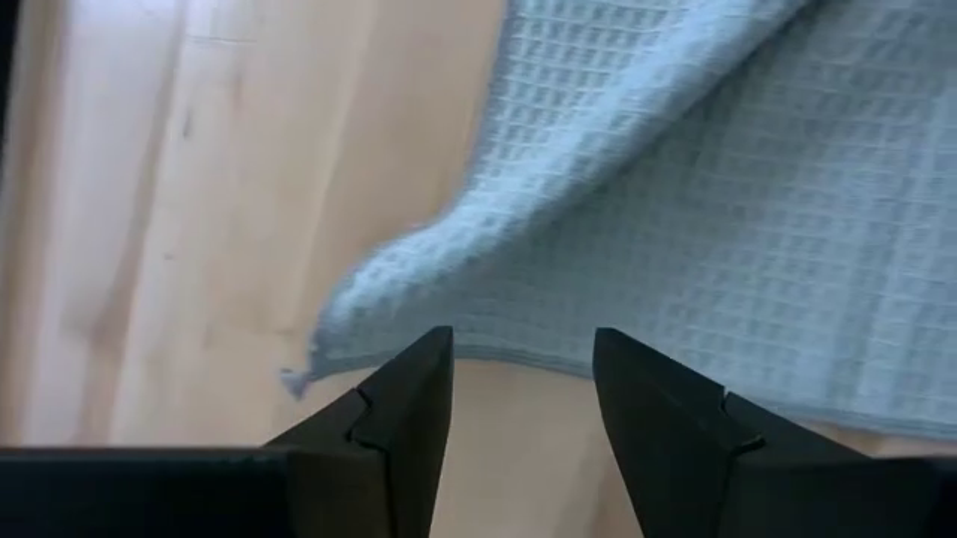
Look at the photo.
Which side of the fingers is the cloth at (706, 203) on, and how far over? Maybe 6.9 centimetres to the right.
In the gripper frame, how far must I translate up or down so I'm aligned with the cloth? The cloth is 2.0 centimetres up.
